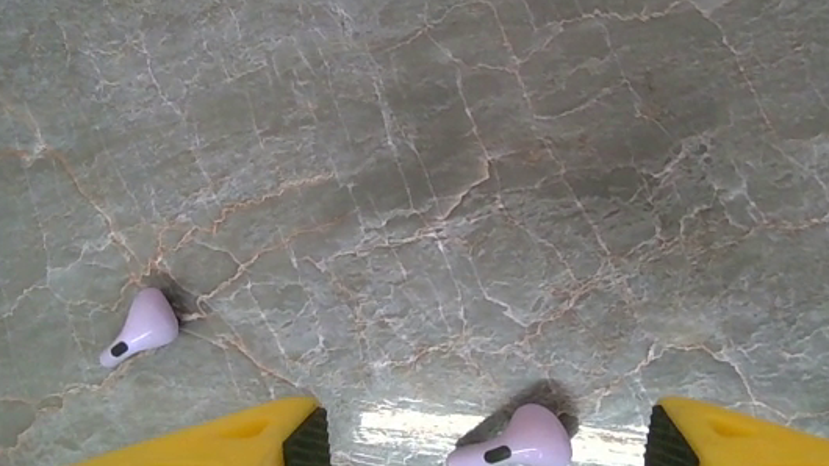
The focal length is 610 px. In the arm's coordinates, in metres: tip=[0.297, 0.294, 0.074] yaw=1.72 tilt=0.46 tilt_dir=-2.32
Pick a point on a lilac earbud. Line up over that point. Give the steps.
Lilac earbud: pixel (535, 438)
Where the gripper would land: (556, 319)
Offset right in the image ≈ -0.002 m
Offset up in the image ≈ -0.026 m
Image right, in the arm's axes = (cos(yaw), sin(yaw)) = (cos(1.72), sin(1.72)) = (-0.149, 0.989)
Image up, in the arm's axes = (-sin(yaw), cos(yaw)) = (-0.989, -0.149)
Move = offset right · image right + offset up · image up = -0.002 · (-0.149, 0.989) + (-0.026) · (-0.989, -0.149) = (0.026, 0.002) m
Goal = tip + move = (0.297, 0.294) + (0.026, 0.002) = (0.323, 0.296) m
Distance to move = √(0.026² + 0.002²) = 0.026 m
Lined up to begin with (within 0.02 m)? 0.026 ≥ 0.02, so no
